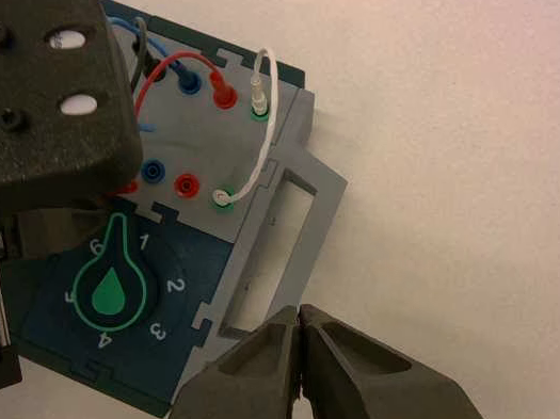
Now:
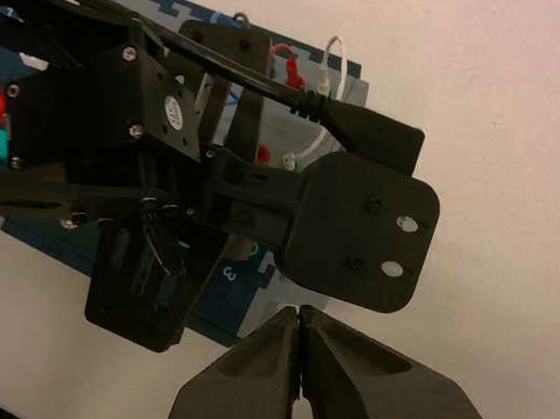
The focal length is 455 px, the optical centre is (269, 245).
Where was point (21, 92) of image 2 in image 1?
moved
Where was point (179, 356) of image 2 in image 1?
[116, 408]
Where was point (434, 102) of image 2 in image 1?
[392, 104]
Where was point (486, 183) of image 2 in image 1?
[452, 196]
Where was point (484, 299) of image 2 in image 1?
[453, 326]
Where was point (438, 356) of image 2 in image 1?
hidden
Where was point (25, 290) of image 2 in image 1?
out of view
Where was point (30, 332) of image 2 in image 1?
out of view
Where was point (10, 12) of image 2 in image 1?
out of view
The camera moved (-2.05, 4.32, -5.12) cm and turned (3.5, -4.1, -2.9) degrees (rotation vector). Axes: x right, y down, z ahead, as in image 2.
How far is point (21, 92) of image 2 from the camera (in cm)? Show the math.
In image 1: it moved, so can't triangulate
Depth: about 13.8 cm
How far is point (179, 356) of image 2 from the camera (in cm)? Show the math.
In image 1: (116, 408)
Lens distortion: small
Corrected for the turn = (116, 408) rotated by (-3.5, 4.1, 2.9) degrees = (140, 429)
Shift in y = 429 - 356 = 73 px
Pixels from centre = 429 - 245 = 184 px
Depth = (focal length * move down - pixels from centre * move ahead) / shift = (455 * 4.32 - 184 * (-5.12)) / 73 = (1965.6 - (-942.08)) / 73 = 2907.68 / 73 = 39.8 cm
